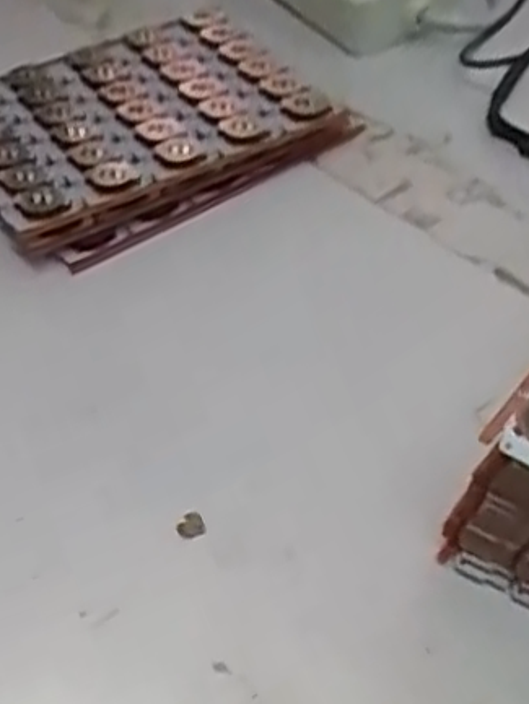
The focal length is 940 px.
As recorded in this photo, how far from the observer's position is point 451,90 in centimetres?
45.5

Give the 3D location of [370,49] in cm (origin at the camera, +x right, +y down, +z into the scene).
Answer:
(5.0, -14.3, 48.0)

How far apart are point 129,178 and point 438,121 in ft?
0.469

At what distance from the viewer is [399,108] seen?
44.8 centimetres

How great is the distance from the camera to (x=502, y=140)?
42.1 cm

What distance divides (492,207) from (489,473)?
6.80 inches

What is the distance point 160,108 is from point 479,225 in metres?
0.143

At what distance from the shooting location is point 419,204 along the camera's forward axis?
398 mm

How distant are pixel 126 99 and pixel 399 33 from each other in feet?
0.462

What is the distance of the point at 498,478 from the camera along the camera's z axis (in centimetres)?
25.1

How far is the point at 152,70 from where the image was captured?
1.448ft

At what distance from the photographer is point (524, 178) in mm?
407

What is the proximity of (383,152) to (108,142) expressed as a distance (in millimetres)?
118

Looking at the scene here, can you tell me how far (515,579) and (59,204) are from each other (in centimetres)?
22.2

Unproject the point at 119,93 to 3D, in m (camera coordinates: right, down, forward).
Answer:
(-0.064, -0.111, 0.429)

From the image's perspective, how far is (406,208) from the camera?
1.302ft

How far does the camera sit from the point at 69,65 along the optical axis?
445mm

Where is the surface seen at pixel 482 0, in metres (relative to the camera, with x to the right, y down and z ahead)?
(0.105, -0.167, 0.488)
